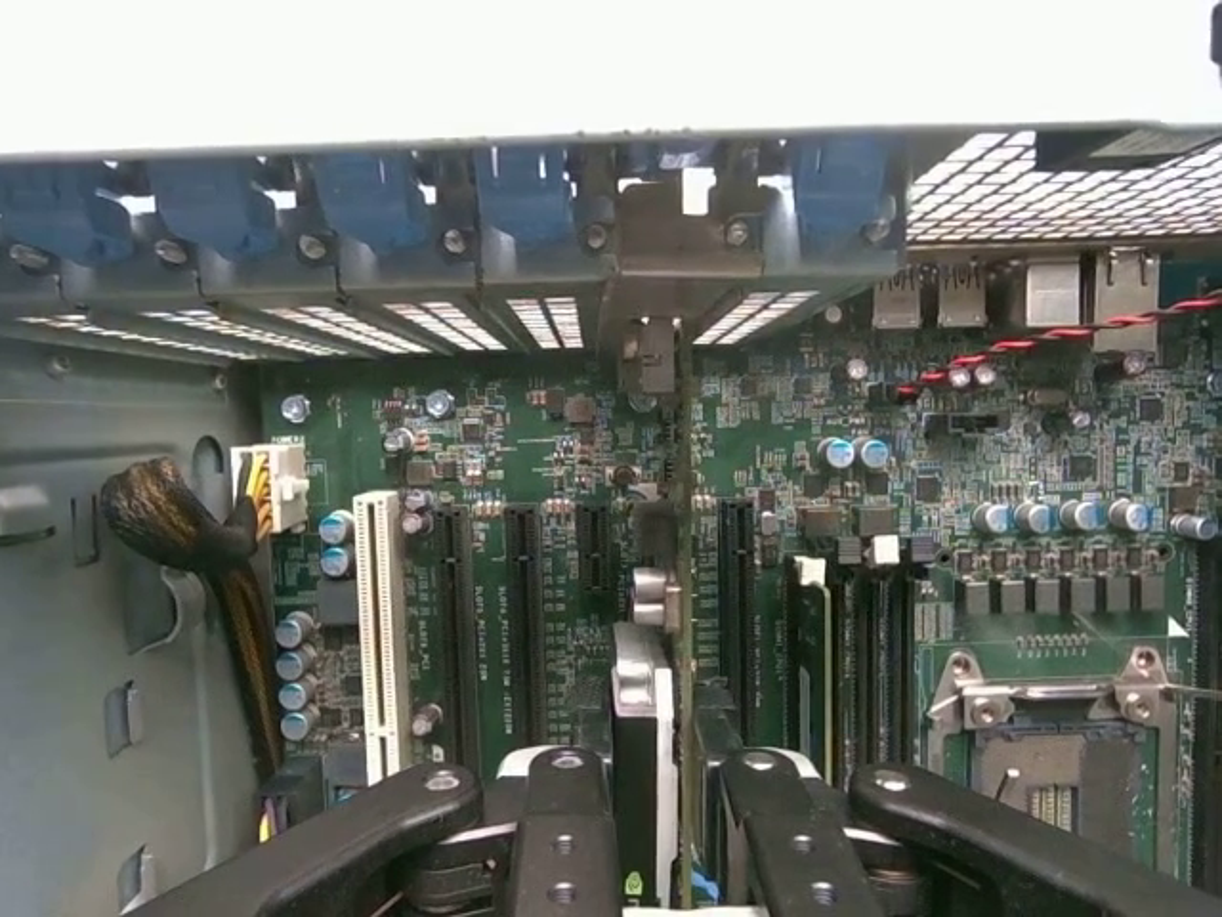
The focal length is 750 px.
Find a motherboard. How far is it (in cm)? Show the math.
Pixel: (948, 581)
Edges: (285, 533), (1197, 597)
Apparent size = sqrt((1197 - 285)^2 + (597 - 533)^2) = 914 px
Real size ≈ 27.2 cm
Depth = focal length * real size / apparent size = 750 * 27.2 / 914 = 22.3 cm
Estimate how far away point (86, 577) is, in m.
0.15
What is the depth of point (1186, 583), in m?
0.22
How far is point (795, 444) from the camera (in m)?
0.22
